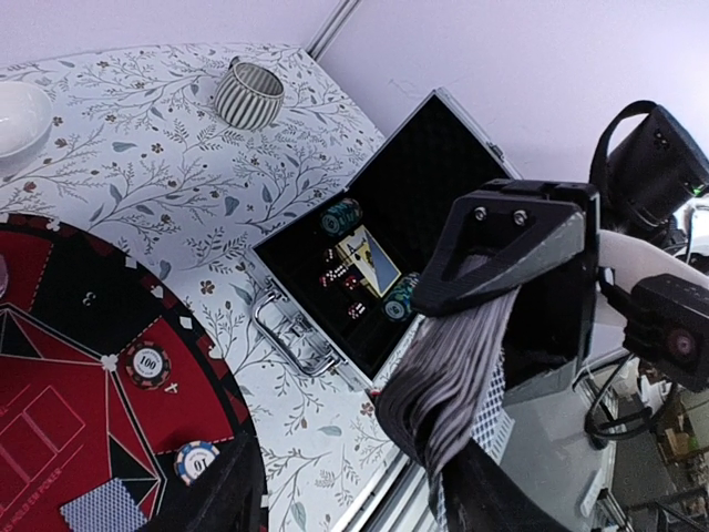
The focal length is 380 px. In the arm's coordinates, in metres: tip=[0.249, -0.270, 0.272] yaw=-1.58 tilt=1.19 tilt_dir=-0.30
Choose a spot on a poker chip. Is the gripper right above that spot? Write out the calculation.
Poker chip: at (193, 459)
Spot straight below the gripper: (180, 474)
Offset right in the image: about 0.008 m
Offset up in the image: about 0.014 m
Image right, in the arm's axes = (cos(yaw), sin(yaw)) = (cos(-1.58), sin(-1.58)) = (-0.009, -1.000)
Image up, in the arm's axes = (-sin(yaw), cos(yaw)) = (1.000, -0.009)
Move = offset right * image right + offset up * image up = 0.008 * (-0.009, -1.000) + 0.014 * (1.000, -0.009) = (0.014, -0.008) m
Target = tip + move = (0.249, -0.270) + (0.014, -0.008) = (0.263, -0.278) m
Distance to move = sqrt(0.014^2 + (-0.008)^2) = 0.016 m
Lined up (within 0.02 m)? 0.016 < 0.02, so yes
